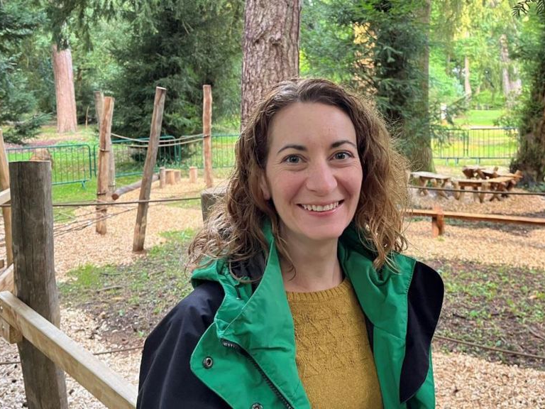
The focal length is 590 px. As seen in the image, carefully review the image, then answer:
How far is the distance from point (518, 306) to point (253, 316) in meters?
5.90

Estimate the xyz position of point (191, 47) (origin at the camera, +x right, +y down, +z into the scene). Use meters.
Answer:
(-2.34, -4.52, 17.16)

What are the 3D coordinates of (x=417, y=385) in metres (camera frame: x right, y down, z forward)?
(0.30, 0.38, 1.23)

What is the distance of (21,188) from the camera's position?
7.87ft

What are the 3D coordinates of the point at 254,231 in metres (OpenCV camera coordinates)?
(-0.04, 0.06, 1.31)

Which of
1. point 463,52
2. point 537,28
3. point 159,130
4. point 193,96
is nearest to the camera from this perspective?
point 159,130

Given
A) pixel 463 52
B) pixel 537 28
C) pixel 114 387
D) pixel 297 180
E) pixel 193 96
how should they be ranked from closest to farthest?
pixel 297 180 < pixel 114 387 < pixel 537 28 < pixel 193 96 < pixel 463 52

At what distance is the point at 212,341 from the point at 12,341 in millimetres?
1873

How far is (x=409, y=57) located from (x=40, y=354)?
365 inches

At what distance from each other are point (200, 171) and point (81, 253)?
332 inches

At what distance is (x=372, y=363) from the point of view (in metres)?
1.27

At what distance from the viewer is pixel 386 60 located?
10439 mm

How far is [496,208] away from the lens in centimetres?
1185

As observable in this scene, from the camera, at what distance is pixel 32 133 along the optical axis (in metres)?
10.5

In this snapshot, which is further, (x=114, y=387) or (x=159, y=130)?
(x=159, y=130)

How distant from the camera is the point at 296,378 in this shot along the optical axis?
1.09 meters

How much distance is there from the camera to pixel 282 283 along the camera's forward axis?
3.88 ft

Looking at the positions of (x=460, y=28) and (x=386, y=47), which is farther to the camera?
(x=460, y=28)

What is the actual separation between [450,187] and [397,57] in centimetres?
365

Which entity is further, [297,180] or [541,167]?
[541,167]

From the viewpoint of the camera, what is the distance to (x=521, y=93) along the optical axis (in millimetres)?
13954

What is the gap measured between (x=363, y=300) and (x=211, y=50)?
56.2 ft

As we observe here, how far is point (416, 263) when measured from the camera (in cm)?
138
